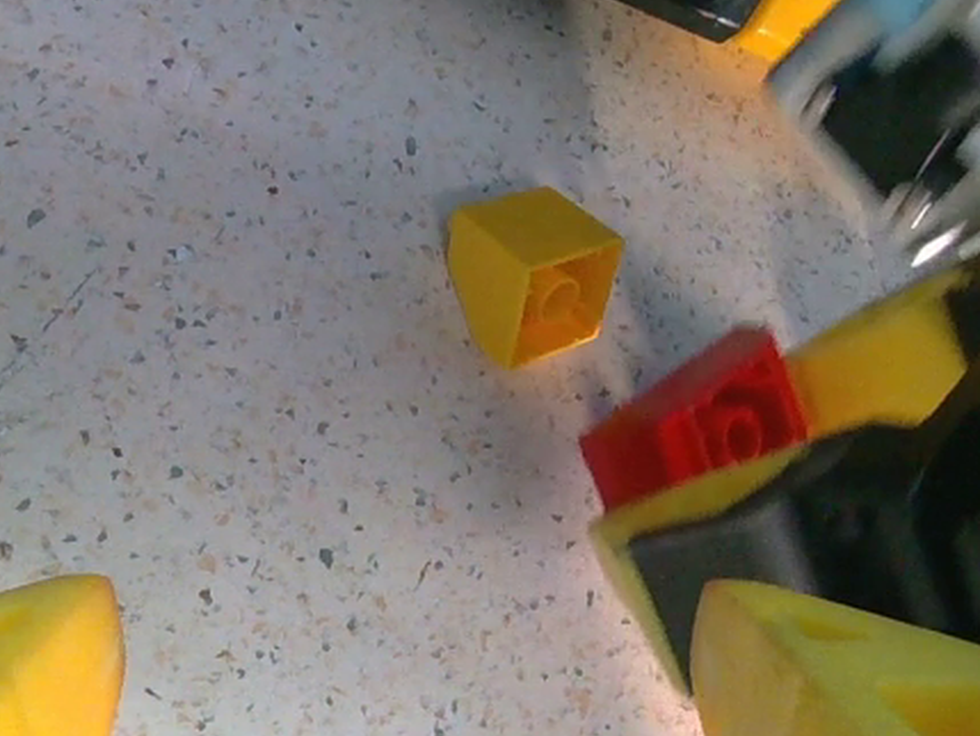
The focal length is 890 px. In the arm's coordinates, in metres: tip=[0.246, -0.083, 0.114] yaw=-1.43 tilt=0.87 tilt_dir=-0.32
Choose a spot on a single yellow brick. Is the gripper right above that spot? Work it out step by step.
Single yellow brick: pixel (531, 275)
Going straight down, the gripper lands at: (170, 592)
Offset right in the image ≈ 0.074 m
Offset up in the image ≈ 0.072 m
Image right, in the arm's axes = (cos(yaw), sin(yaw)) = (cos(-1.43), sin(-1.43)) = (0.140, -0.990)
Image up, in the arm's axes = (-sin(yaw), cos(yaw)) = (0.990, 0.140)
Move = offset right × image right + offset up × image up = 0.074 × (0.140, -0.990) + 0.072 × (0.990, 0.140) = (0.082, -0.063) m
Goal = tip + move = (0.246, -0.083) + (0.082, -0.063) = (0.328, -0.146) m
Distance to move = √(0.082² + (-0.063)²) = 0.103 m
Lined up (within 0.02 m)? 0.103 ≥ 0.02, so no
